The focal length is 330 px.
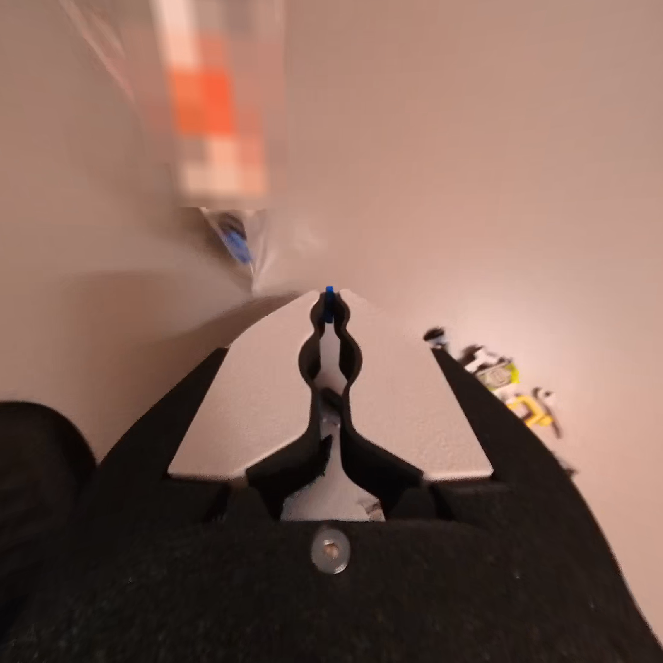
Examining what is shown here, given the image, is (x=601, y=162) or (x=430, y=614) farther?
(x=601, y=162)

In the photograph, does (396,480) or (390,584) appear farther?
(396,480)

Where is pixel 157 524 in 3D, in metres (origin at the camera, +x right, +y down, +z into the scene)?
(-0.029, 0.032, 0.058)

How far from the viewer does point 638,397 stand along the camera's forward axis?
18.5 centimetres

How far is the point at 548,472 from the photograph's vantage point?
0.216 feet

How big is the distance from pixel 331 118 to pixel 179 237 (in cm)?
10.6

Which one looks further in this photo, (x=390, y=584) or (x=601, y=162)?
(x=601, y=162)

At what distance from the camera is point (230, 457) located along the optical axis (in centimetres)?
6.8

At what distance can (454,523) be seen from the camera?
5.8cm

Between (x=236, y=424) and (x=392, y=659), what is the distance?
4.7 cm

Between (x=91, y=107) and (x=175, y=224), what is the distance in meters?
0.080

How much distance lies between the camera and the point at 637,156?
0.183 meters

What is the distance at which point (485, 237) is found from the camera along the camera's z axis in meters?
0.182

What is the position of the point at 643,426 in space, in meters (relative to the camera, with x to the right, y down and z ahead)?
(0.170, 0.051, 0.185)

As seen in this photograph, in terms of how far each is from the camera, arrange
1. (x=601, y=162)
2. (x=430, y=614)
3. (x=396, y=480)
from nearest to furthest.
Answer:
(x=430, y=614)
(x=396, y=480)
(x=601, y=162)

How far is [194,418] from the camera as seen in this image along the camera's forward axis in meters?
0.075

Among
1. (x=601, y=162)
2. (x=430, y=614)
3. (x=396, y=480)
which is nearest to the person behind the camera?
(x=430, y=614)

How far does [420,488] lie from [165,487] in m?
0.047

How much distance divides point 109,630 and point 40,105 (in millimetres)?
246

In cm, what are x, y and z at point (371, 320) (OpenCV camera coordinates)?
(1.3, -0.4, 10.7)

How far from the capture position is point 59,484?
0.531 feet

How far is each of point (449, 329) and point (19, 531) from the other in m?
0.231

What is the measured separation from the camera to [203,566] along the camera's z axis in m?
0.049
